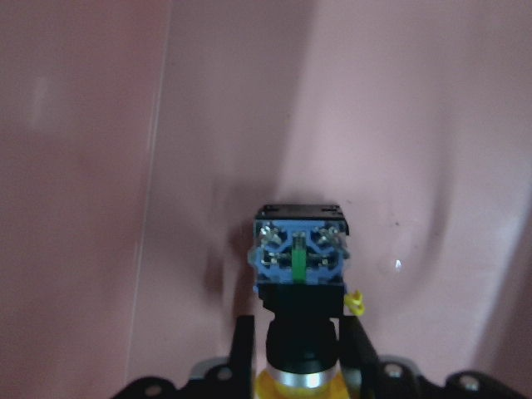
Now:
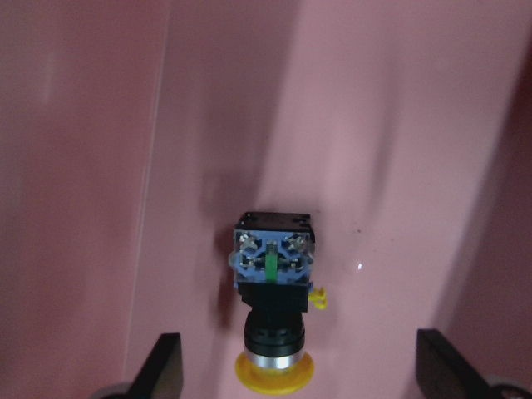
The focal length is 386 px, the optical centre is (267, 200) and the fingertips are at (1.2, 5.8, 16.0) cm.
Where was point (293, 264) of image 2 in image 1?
[324, 261]
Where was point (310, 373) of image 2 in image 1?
[345, 394]
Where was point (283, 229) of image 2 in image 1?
[312, 217]
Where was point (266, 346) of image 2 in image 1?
[293, 360]
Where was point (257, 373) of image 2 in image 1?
[283, 394]
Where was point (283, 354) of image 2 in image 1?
[313, 370]
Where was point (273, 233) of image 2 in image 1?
[301, 222]
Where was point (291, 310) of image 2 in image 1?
[323, 317]
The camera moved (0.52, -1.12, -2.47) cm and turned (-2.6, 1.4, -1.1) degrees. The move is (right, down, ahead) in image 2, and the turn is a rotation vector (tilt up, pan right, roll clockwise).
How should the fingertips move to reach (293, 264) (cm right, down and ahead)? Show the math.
Match in image 1: (324, 261)
Lens distortion: small
With the camera's turn undone = (324, 261) rotated by (2.6, -1.4, 1.1) degrees = (313, 244)
Shift in x = 313 − 293 = 20 px
Pixels from centre = 313 − 267 = 46 px
Depth = (focal length × move right − pixels from centre × move ahead) / shift = (386 × 0.52 − 46 × (-2.47)) / 20 = (200.72 − (-113.62)) / 20 = 314.34 / 20 = 15.7 cm
Right of the camera = (x − centre x) × depth / focal length = (293 − 267) × 15.7 / 386 = 1.1 cm
Down from the camera = (y − centre y) × depth / focal length = (264 − 200) × 15.7 / 386 = 2.6 cm
From the fingertips = (right, down, depth) − fingertips = (1.1, 2.6, 15.7) − (1.2, 5.8, 16.0) = (-0.1, -3.2, -0.3) cm
Is that point where the fingertips would close? no
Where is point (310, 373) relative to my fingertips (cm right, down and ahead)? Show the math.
Match in image 1: (345, 394)
Lens distortion: small
With the camera's turn undone = (345, 394) rotated by (2.6, -1.4, 1.1) degrees = (330, 373)
Shift in x = 330 − 310 = 20 px
Pixels from centre = 330 − 267 = 63 px
Depth = (focal length × move right − pixels from centre × move ahead) / shift = (386 × 0.52 − 63 × (-2.47)) / 20 = (200.72 − (-155.61)) / 20 = 356.33 / 20 = 17.8 cm
Right of the camera = (x − centre x) × depth / focal length = (310 − 267) × 17.8 / 386 = 2.0 cm
Down from the camera = (y − centre y) × depth / focal length = (373 − 200) × 17.8 / 386 = 8.0 cm
From the fingertips = (right, down, depth) − fingertips = (2.0, 8.0, 17.8) − (1.2, 5.8, 16.0) = (0.8, 2.2, 1.8) cm
Is that point where the fingertips would close? no
